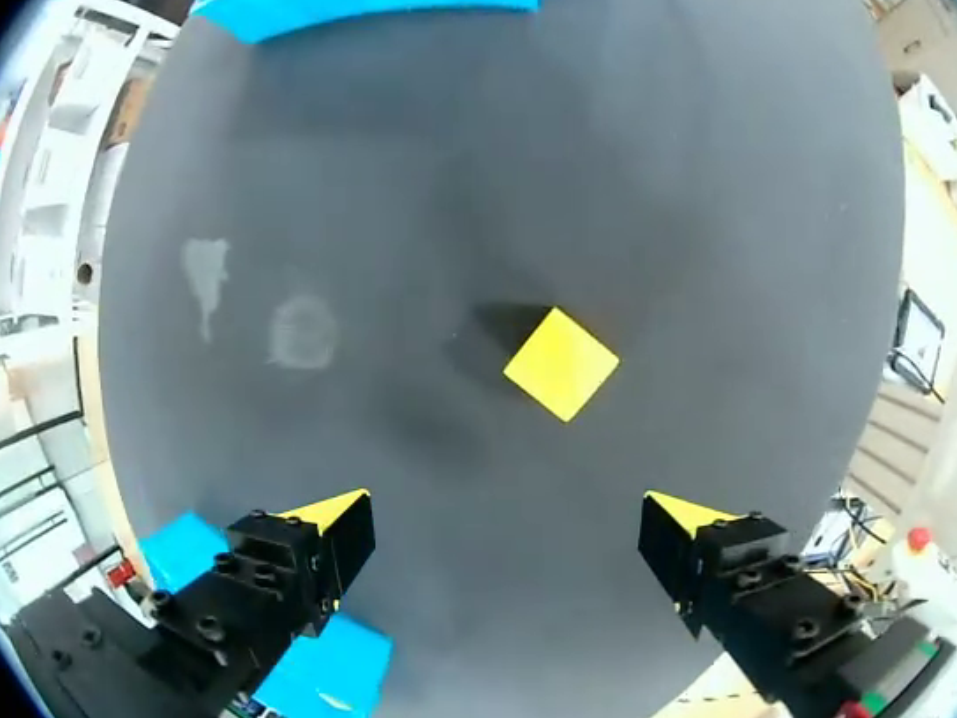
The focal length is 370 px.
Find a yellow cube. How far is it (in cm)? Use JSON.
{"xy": [561, 367], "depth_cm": 13.3}
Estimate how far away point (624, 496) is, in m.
0.17
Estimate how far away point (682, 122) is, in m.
0.14
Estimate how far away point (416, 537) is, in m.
0.18
